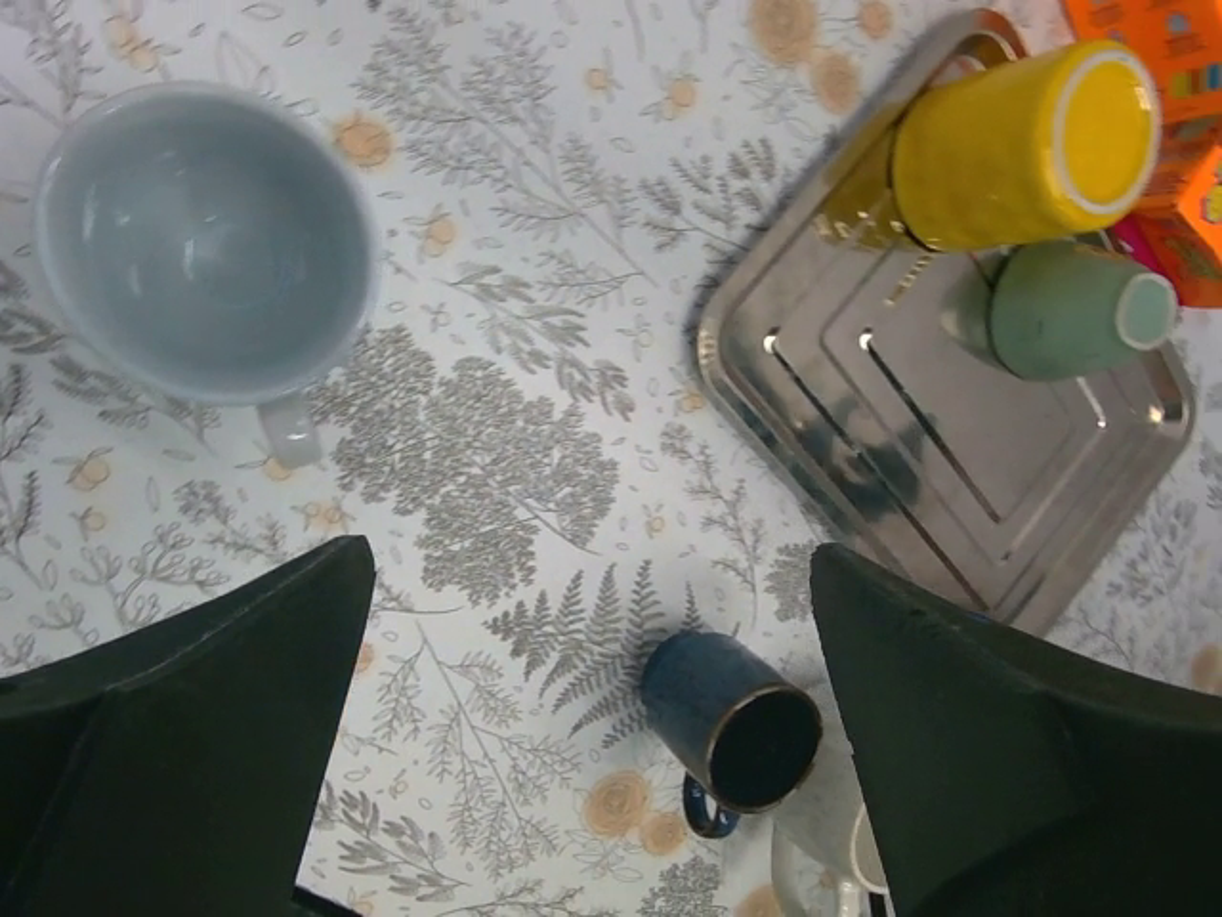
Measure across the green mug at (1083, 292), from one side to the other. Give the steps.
Real span ≈ 7.3 cm
Opposite edges: (1083, 245), (1083, 375)
Apparent span = 375 − 245 = 130 px
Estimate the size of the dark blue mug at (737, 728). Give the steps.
Real span ≈ 8.7 cm
Opposite edges: (700, 633), (769, 807)
Apparent span = √((769 − 700)² + (807 − 633)²) = 187 px
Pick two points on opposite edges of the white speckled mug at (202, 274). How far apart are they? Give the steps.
Real span ≈ 8.4 cm
Opposite edges: (141, 380), (293, 117)
Apparent span = √((293 − 141)² + (380 − 117)²) = 304 px
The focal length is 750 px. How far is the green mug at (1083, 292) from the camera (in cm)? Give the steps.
Depth = focal length × real span / apparent span = 750 × 7.3 / 130 = 42.1 cm
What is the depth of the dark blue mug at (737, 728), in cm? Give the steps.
Depth = focal length × real span / apparent span = 750 × 8.7 / 187 = 34.9 cm
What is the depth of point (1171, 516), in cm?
55.0
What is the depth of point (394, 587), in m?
0.34
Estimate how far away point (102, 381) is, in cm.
28.2
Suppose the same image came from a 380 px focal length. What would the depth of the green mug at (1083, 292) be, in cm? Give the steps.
Depth = focal length × real span / apparent span = 380 × 7.3 / 130 = 21.3 cm
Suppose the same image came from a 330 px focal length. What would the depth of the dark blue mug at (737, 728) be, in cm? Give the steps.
Depth = focal length × real span / apparent span = 330 × 8.7 / 187 = 15.4 cm
